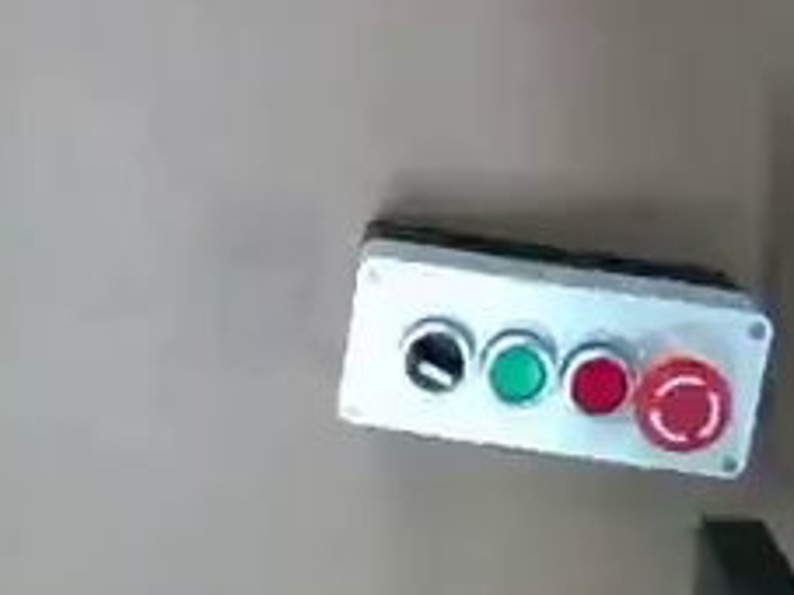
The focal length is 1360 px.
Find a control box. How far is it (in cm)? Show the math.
Position in the image: (505, 344)
Edges: (352, 324), (761, 381)
Size in the image = sqrt((761 - 352)^2 + (381 - 324)^2) = 413 px
Physical size: about 16.8 cm
Depth = focal length * physical size / size in the image = 1360 * 16.8 / 413 = 55.3 cm
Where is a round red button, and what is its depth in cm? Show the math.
Position in the image: (687, 397)
Edges: (638, 404), (729, 404)
Size in the image = 729 - 638 = 91 px
Physical size: about 3.6 cm
Depth = focal length * physical size / size in the image = 1360 * 3.6 / 91 = 53.8 cm
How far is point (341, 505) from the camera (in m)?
0.63
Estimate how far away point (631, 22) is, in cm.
60.0
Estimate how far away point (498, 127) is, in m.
0.61
